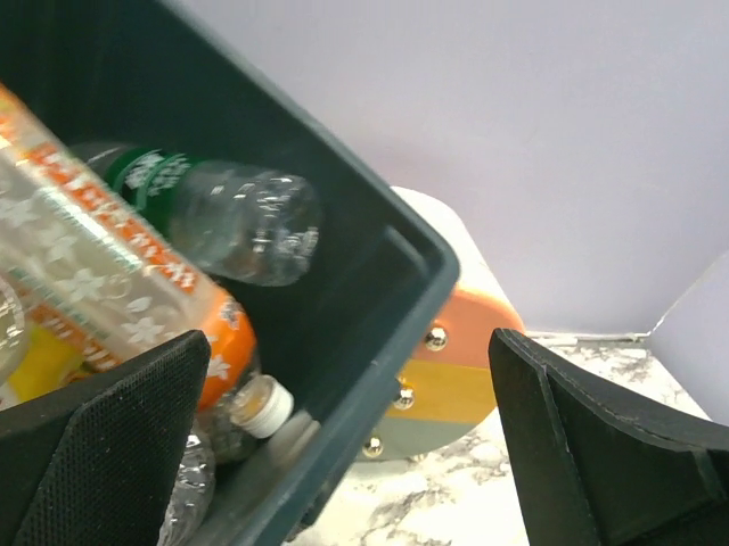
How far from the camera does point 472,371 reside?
44.7cm

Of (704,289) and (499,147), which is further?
(704,289)

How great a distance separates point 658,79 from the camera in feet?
1.918

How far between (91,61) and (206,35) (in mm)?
114

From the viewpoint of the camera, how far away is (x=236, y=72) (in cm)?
30.5

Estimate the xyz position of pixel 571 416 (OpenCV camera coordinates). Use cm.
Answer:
(3.9, 2.7, 9.2)

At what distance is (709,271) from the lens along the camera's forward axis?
90.7cm

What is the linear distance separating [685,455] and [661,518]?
11mm

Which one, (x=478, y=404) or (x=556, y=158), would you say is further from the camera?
(x=556, y=158)

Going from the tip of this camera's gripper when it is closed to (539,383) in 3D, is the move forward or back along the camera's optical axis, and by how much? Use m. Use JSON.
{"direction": "back", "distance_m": 0.041}

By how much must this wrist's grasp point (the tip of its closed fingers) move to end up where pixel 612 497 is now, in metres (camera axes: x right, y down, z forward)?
(0.045, 0.015, -0.072)

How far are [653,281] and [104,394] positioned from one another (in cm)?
97.5

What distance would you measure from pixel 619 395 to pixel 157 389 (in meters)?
0.099

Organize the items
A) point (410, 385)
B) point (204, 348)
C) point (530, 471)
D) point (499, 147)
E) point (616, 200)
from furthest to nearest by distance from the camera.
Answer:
1. point (616, 200)
2. point (499, 147)
3. point (410, 385)
4. point (204, 348)
5. point (530, 471)

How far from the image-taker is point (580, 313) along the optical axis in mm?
883

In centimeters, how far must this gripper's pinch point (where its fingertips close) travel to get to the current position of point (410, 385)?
31.2

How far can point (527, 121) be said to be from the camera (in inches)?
22.69

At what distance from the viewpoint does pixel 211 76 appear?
31.6 centimetres

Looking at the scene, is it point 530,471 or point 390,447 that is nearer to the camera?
point 530,471

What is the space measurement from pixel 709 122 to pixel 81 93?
738mm

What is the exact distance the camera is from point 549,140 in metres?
0.603

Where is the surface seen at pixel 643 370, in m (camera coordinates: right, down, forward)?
(0.483, 0.169, 0.841)

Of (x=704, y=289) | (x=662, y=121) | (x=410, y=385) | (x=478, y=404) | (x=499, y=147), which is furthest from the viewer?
(x=704, y=289)

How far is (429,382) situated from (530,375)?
1.122ft

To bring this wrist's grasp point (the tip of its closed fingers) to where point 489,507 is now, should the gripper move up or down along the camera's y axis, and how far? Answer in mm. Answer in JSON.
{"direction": "down", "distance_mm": 234}

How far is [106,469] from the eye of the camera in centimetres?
9.2

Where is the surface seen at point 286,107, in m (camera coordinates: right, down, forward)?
(-0.047, -0.099, 0.296)
